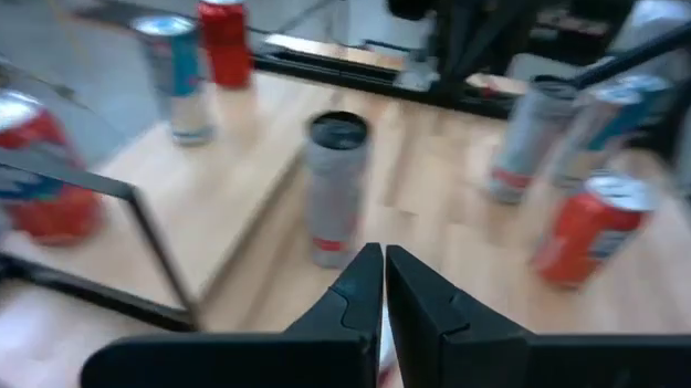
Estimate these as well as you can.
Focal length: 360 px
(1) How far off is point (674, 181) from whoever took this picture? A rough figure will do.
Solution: 53 cm
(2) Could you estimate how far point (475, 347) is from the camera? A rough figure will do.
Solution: 5 cm
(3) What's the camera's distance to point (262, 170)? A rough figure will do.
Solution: 42 cm
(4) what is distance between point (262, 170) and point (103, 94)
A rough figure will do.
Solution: 237 cm
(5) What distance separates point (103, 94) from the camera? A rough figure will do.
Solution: 223 cm
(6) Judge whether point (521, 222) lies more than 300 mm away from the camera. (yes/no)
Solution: yes
